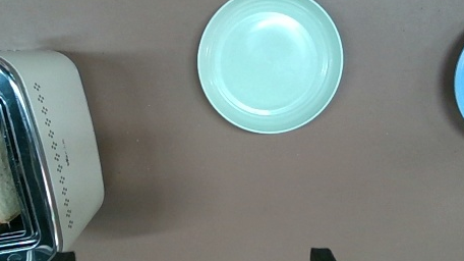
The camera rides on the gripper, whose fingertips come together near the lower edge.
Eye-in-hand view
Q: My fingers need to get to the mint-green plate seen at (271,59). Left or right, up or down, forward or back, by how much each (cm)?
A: right by 8.0cm, up by 9.7cm, forward by 40.1cm
